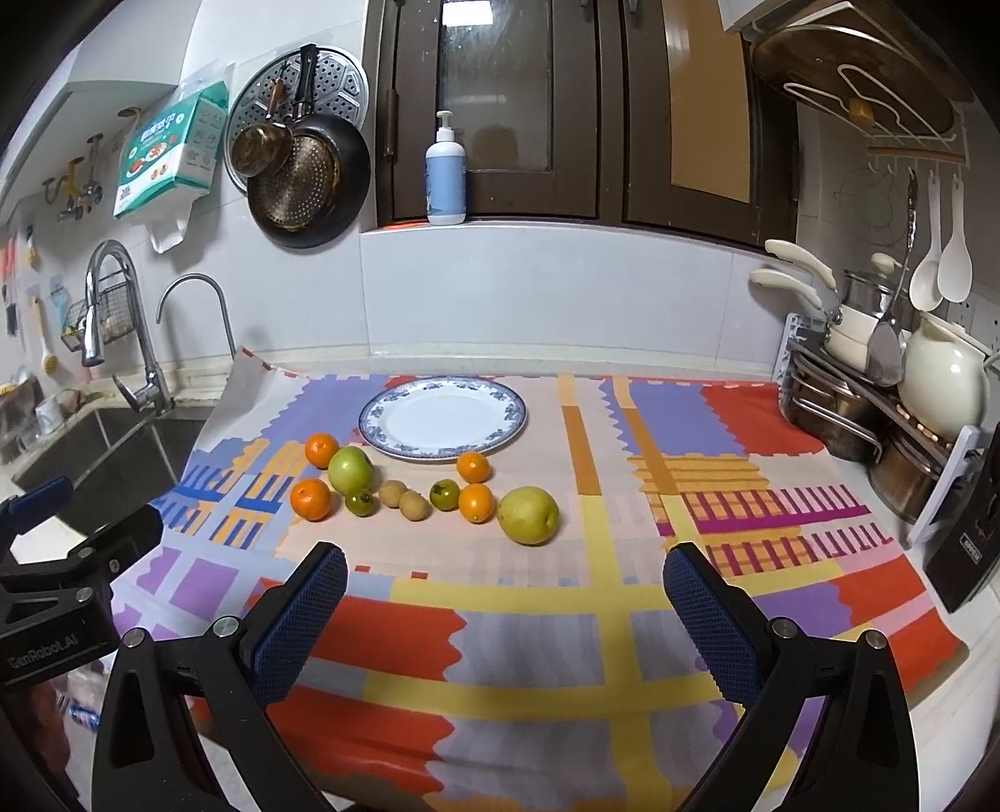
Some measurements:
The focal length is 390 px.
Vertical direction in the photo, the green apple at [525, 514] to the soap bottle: up.
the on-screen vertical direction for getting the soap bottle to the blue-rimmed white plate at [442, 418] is down
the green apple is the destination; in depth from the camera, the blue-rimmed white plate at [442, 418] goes closer
